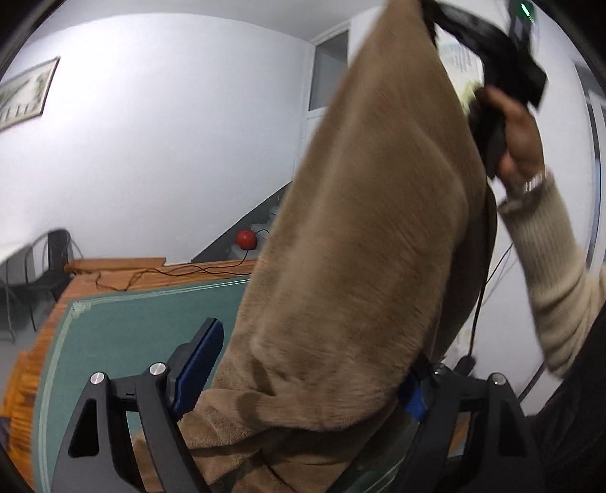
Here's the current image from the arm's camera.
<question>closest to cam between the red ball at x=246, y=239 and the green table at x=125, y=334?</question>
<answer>the green table</answer>
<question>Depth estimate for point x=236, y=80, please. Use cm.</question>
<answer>about 176.3 cm</answer>
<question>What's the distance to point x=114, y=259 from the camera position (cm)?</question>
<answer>about 148.1 cm</answer>
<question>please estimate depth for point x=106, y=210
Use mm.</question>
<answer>about 1488 mm</answer>
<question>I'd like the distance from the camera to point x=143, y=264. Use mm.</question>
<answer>about 1473 mm</answer>
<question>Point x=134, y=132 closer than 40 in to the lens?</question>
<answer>no</answer>
